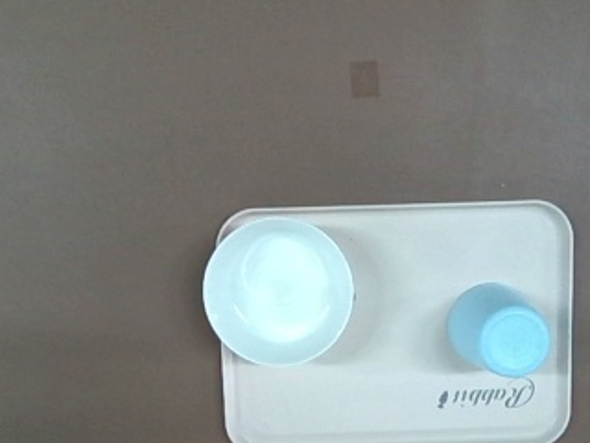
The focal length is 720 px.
Q1. dist the spot at pixel (332, 205) to the spot at pixel (507, 198)?
(A) 15 cm
(B) 28 cm
A1. (A) 15 cm

Q2. What depth does the camera see the spot at pixel (187, 392) at?
(A) 62 cm
(B) 118 cm
(C) 17 cm
(D) 33 cm
A2. (A) 62 cm

Q3. Give me the depth of the spot at pixel (507, 198).
(A) 62 cm
(B) 119 cm
A3. (A) 62 cm

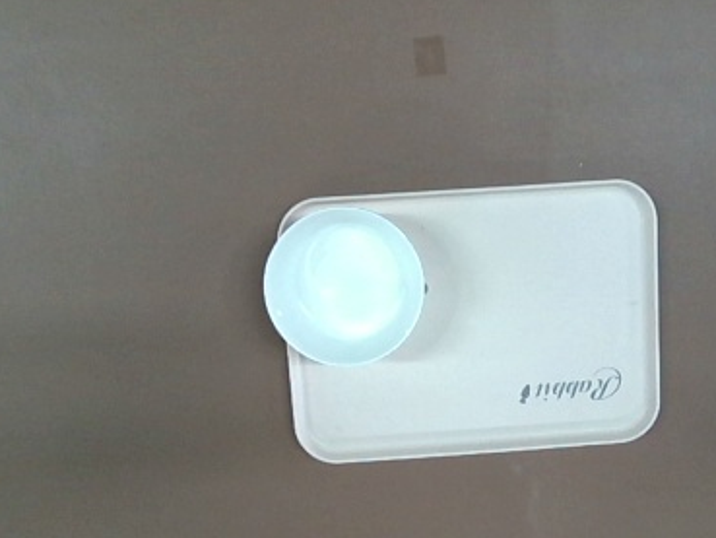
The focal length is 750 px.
Q4. dist the spot at pixel (165, 193) to the spot at pixel (325, 101)?
(A) 10 cm
(B) 15 cm
(C) 7 cm
(D) 21 cm
A4. (B) 15 cm

Q5. What depth does the camera see the spot at pixel (488, 346) at?
(A) 62 cm
(B) 94 cm
A5. (A) 62 cm

Q6. Give me the depth of the spot at pixel (697, 257).
(A) 31 cm
(B) 16 cm
(C) 60 cm
(D) 115 cm
A6. (C) 60 cm

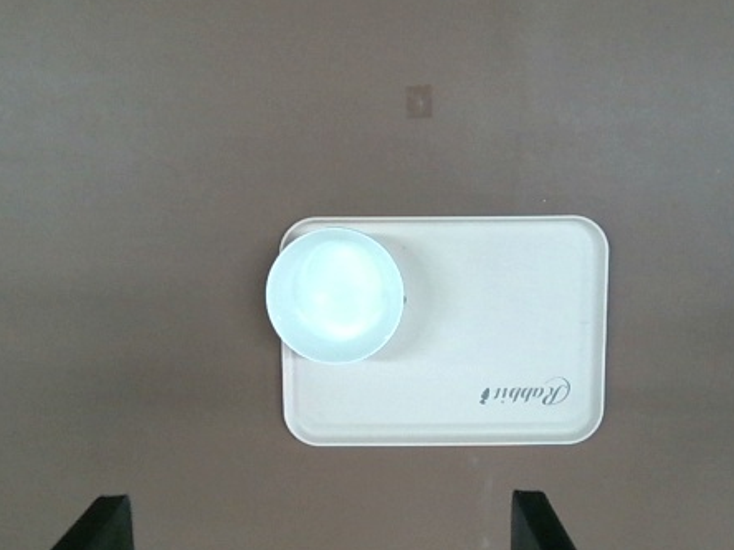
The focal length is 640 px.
Q7. dist the spot at pixel (144, 446) to the spot at pixel (270, 294)?
(A) 21 cm
(B) 7 cm
(C) 12 cm
(D) 37 cm
A7. (A) 21 cm

Q8. What depth does the camera see the spot at pixel (566, 255) at?
(A) 41 cm
(B) 60 cm
A8. (B) 60 cm

Q9. Give me the depth of the spot at pixel (667, 260).
(A) 118 cm
(B) 60 cm
A9. (B) 60 cm

